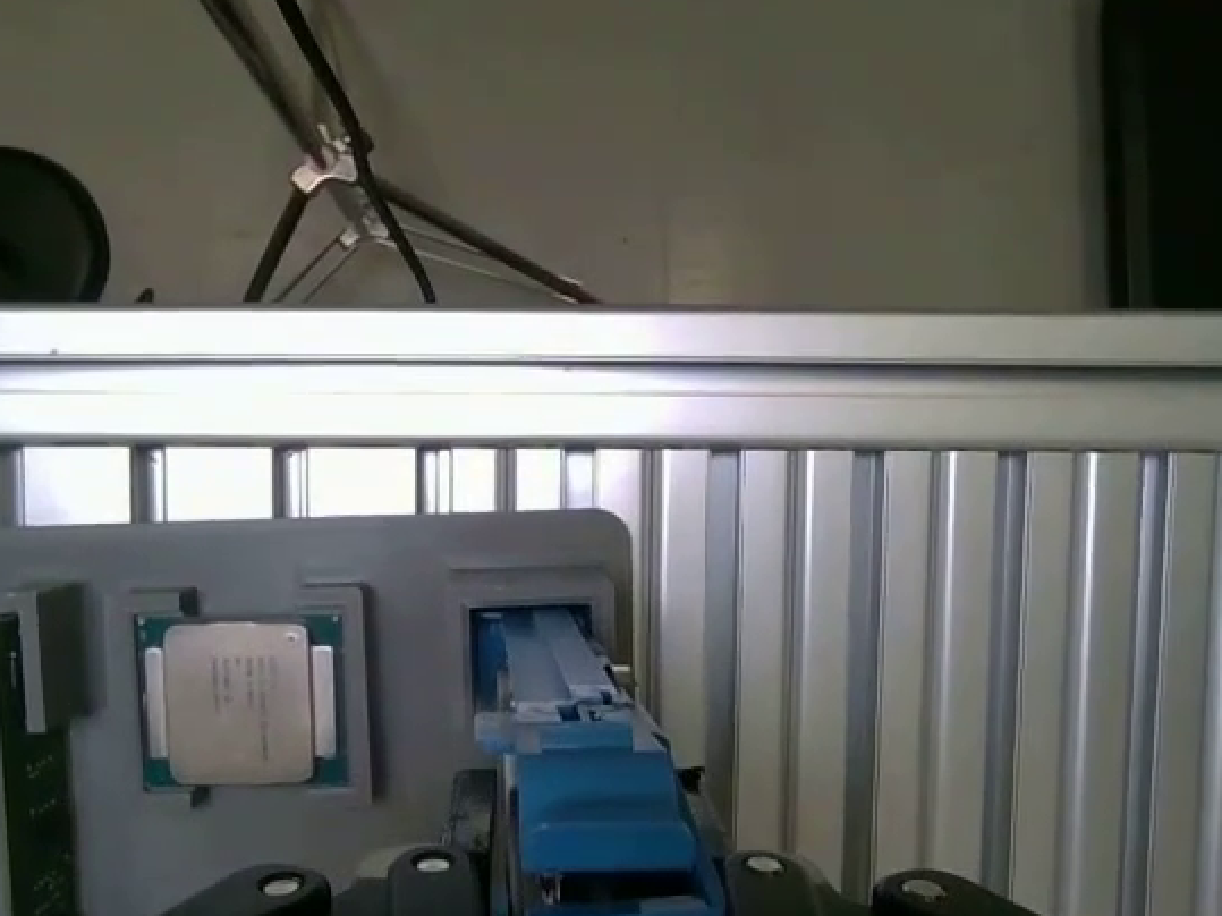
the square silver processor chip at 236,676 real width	38 millimeters
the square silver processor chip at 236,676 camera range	229 millimeters
